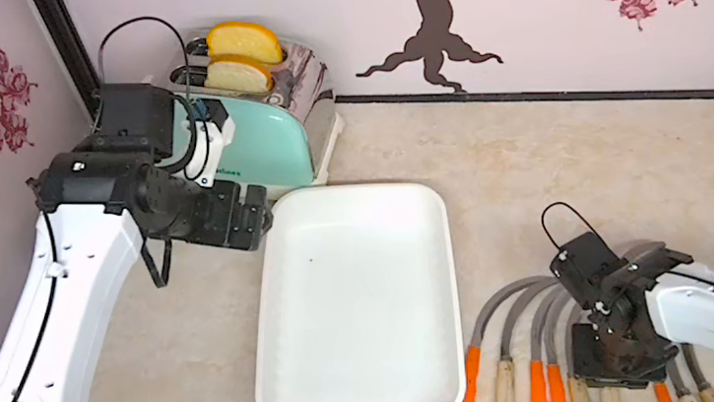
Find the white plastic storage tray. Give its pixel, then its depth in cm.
(359, 331), 94.1 cm
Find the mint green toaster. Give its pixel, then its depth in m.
(271, 145), 1.003 m
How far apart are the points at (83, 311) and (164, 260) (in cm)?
21.9
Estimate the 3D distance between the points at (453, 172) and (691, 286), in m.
0.55
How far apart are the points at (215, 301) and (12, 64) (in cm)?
44.5
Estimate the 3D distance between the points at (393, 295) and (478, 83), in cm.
45.2
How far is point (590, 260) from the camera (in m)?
0.76
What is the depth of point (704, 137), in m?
1.19
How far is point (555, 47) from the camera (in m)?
1.23
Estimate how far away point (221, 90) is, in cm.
99.5
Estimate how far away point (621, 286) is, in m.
0.67
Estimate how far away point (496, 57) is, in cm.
124.4
